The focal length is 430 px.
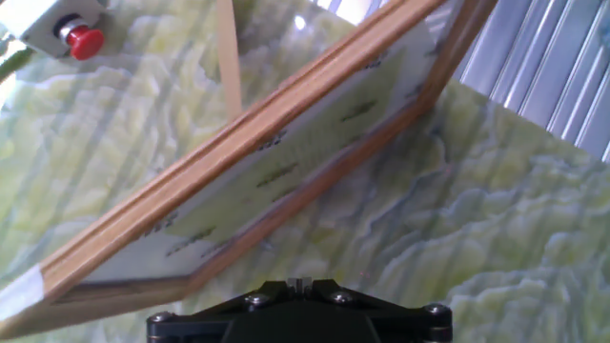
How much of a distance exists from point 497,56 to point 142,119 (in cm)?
39.6

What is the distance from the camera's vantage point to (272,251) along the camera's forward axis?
18.07 inches

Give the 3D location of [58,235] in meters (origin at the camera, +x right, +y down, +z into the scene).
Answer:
(-0.249, 0.068, 0.433)

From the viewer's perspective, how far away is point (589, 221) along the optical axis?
0.502 metres

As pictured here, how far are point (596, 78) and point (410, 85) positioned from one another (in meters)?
0.285

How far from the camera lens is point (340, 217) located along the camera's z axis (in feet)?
1.536

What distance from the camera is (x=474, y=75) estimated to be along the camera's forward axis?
0.490 meters

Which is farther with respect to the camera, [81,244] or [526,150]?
[526,150]

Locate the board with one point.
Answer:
(257, 143)

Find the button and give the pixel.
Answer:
(85, 40)

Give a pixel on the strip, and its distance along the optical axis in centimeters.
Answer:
(227,57), 37.9 centimeters

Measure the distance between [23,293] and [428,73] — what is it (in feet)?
1.088

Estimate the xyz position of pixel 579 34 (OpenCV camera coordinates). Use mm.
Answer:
(318, -156, 507)

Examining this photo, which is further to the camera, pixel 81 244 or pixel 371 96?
pixel 371 96

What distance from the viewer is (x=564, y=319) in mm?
497

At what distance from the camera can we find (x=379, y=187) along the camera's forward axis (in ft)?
1.553

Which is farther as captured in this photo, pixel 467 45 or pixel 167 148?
pixel 167 148

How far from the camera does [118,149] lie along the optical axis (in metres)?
0.440

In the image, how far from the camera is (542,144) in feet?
1.627
